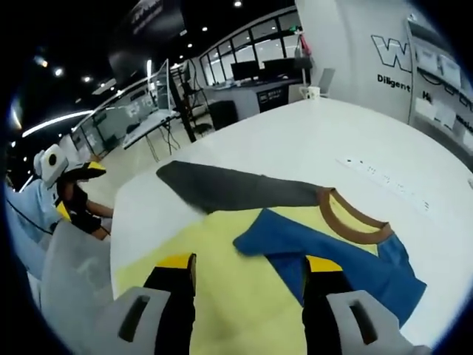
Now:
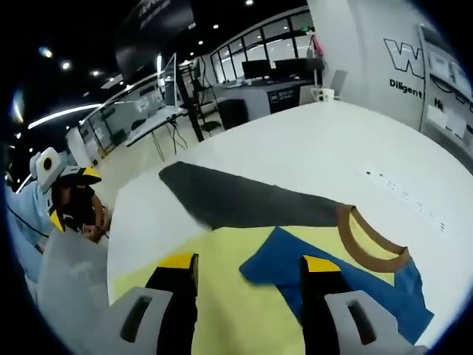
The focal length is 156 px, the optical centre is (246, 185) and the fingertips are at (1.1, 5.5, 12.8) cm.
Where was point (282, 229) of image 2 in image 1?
[269, 210]
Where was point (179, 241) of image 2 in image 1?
[177, 228]
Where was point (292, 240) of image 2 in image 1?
[278, 219]
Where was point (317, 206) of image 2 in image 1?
[300, 190]
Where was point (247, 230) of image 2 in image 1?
[239, 212]
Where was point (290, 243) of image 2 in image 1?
[276, 221]
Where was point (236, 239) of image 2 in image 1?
[229, 220]
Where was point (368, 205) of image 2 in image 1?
[350, 188]
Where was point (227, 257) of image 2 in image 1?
[221, 234]
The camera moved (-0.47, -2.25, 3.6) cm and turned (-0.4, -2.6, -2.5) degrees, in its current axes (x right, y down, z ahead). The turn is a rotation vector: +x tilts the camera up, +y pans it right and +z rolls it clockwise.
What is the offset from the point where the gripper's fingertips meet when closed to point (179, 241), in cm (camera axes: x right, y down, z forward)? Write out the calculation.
Match in image 1: (177, 228)
Lens distortion: too large to triangulate
Estimated depth ~ 23.3 cm
Right of the camera ~ -11.1 cm
Down from the camera ~ 9.3 cm
From the fingertips = (right, down, depth) - fingertips = (-11.1, 9.3, 23.3) - (1.1, 5.5, 12.8) = (-12.2, 3.8, 10.5) cm
Between the fingers? no
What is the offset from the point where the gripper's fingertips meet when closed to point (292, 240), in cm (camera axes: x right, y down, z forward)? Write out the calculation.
Match in image 1: (278, 219)
Lens distortion: too large to triangulate
Estimated depth ~ 19.5 cm
Right of the camera ~ 6.2 cm
Down from the camera ~ 7.4 cm
From the fingertips = (right, down, depth) - fingertips = (6.2, 7.4, 19.5) - (1.1, 5.5, 12.8) = (5.1, 1.9, 6.7) cm
Between the fingers? no
